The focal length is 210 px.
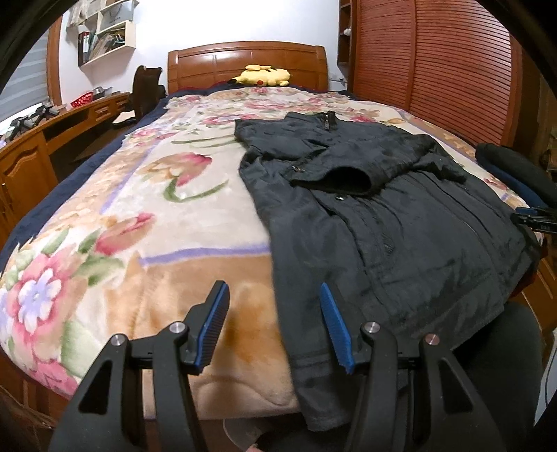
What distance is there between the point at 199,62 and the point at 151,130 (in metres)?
1.287

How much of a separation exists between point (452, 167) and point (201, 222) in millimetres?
460

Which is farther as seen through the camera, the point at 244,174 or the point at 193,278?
the point at 244,174

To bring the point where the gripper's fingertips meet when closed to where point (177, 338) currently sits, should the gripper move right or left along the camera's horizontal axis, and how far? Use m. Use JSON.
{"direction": "left", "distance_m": 0.037}

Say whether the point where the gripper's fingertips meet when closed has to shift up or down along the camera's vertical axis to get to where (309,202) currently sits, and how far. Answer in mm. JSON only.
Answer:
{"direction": "up", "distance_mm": 65}

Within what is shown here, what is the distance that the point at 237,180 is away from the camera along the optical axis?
309 mm

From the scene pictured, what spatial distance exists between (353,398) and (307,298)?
72mm

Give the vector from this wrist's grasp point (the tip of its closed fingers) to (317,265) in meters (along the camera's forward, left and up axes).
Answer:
(0.018, -0.029, 0.010)

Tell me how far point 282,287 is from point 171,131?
699 millimetres

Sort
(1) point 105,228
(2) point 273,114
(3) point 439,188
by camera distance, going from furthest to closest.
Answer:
(2) point 273,114, (3) point 439,188, (1) point 105,228

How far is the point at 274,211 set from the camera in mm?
206

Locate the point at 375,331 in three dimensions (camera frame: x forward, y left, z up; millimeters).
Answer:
(71, -38, -39)

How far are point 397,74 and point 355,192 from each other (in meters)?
1.383

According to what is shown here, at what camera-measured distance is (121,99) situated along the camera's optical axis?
4.001 feet

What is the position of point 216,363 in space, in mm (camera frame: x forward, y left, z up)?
(109, 37, -81)

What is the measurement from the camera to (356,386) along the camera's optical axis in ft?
0.301

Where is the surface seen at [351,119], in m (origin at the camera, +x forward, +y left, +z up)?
(0.728, -0.296, 0.444)

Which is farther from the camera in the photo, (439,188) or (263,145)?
(263,145)

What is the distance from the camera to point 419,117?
2.997 ft

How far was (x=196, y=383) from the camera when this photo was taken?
0.098 metres

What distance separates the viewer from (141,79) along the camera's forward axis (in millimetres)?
803

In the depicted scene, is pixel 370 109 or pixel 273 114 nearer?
pixel 273 114

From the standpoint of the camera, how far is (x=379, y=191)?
23.3cm

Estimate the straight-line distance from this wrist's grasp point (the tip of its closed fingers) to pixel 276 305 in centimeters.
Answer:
1.3

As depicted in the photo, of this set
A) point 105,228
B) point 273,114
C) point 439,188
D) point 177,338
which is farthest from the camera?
point 273,114

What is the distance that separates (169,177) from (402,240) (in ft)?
1.138

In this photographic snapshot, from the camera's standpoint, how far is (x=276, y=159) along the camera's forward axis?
0.341m
